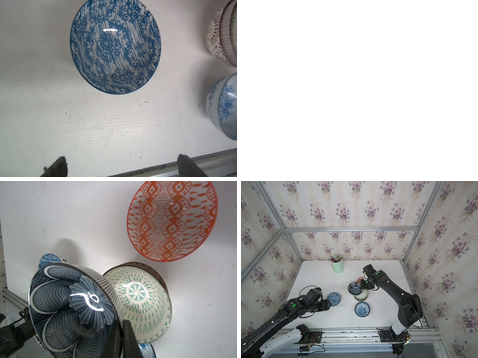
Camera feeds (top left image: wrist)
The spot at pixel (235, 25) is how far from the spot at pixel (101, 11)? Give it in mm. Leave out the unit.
191

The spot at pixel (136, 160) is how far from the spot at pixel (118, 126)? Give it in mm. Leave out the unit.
71

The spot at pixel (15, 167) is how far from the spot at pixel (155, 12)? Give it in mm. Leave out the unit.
312

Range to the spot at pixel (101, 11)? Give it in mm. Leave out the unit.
189

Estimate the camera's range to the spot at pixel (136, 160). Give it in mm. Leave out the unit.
262

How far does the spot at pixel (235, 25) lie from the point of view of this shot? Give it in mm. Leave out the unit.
194

